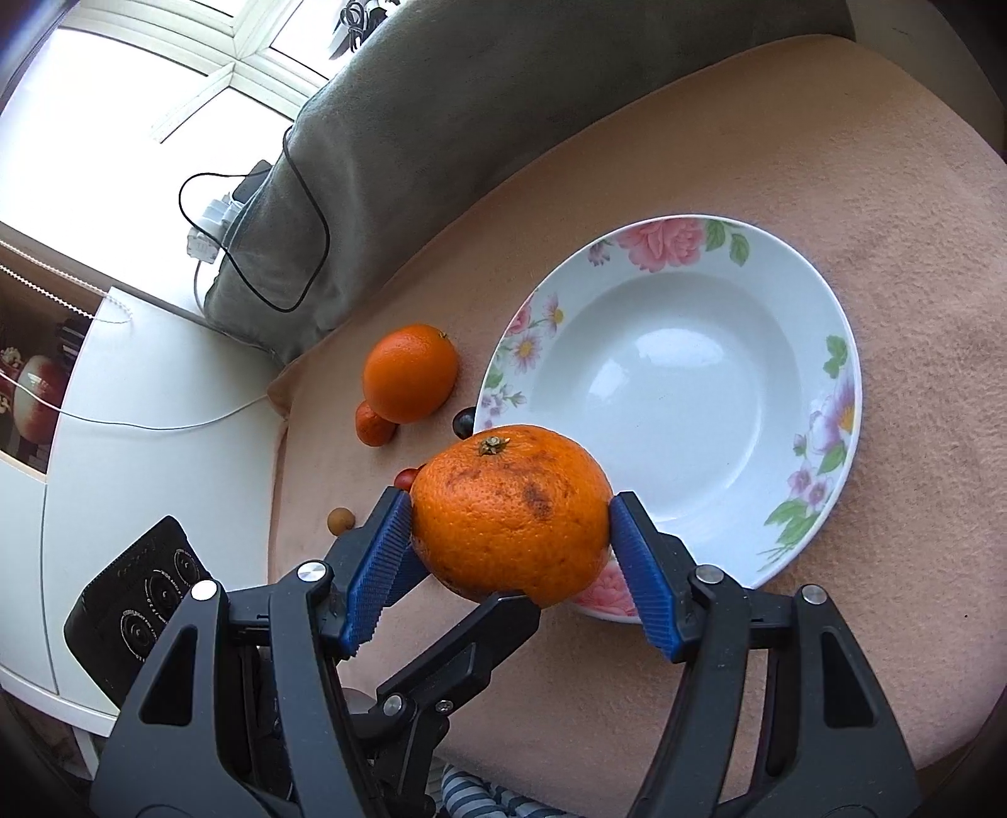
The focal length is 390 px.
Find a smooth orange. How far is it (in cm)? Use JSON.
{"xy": [511, 506], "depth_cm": 10.3}
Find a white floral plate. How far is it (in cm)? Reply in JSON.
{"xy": [686, 347], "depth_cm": 16.5}
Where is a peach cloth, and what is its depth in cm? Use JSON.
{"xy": [753, 148], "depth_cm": 16.1}
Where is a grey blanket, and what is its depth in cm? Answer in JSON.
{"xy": [456, 92], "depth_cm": 21.7}
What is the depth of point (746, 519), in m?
0.11
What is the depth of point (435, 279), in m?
0.35
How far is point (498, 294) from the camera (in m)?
0.28
